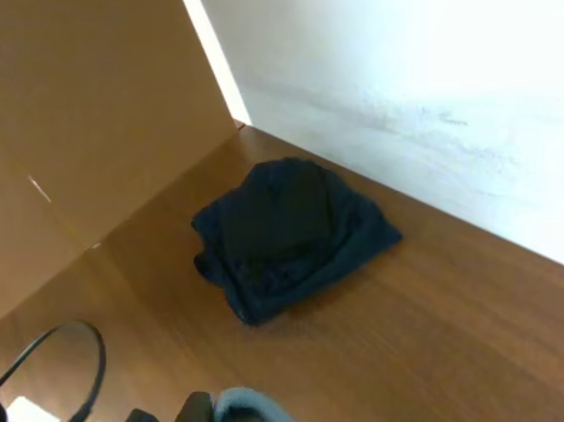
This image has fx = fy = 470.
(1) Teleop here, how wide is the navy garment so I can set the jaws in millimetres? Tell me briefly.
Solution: Close to 269 mm.
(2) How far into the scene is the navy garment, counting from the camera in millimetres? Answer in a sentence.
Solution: Its depth is about 718 mm.
